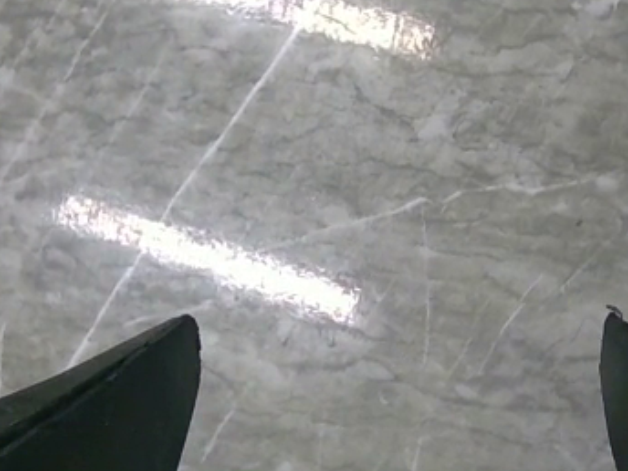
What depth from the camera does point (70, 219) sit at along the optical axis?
13.57 inches

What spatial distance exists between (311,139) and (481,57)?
0.077 meters

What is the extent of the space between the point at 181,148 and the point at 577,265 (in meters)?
0.174

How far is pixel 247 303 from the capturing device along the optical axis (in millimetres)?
319

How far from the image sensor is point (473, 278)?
28.4 cm

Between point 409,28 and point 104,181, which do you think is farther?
point 104,181

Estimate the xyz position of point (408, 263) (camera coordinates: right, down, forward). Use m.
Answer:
(0.039, 0.012, 0.293)

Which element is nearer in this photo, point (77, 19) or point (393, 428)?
point (393, 428)

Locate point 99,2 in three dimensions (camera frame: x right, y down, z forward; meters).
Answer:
(-0.091, -0.100, 0.327)

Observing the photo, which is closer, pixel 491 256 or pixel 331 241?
pixel 491 256

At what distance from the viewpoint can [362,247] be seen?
299mm

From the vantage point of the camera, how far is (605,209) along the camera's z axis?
0.264 meters

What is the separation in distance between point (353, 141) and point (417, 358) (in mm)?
94

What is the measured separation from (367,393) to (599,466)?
10.0 cm

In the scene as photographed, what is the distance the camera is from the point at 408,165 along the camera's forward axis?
0.946 ft

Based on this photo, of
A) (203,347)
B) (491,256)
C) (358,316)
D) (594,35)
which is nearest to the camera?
(594,35)

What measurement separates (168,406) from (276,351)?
0.181 meters

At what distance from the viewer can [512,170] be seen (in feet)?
0.901

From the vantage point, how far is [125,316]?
13.42 inches

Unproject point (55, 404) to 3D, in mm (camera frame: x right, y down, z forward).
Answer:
(-35, 23, 104)

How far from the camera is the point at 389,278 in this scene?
29.6 centimetres

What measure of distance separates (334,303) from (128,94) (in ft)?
0.421

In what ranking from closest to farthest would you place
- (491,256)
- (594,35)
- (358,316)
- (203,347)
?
(594,35) < (491,256) < (358,316) < (203,347)
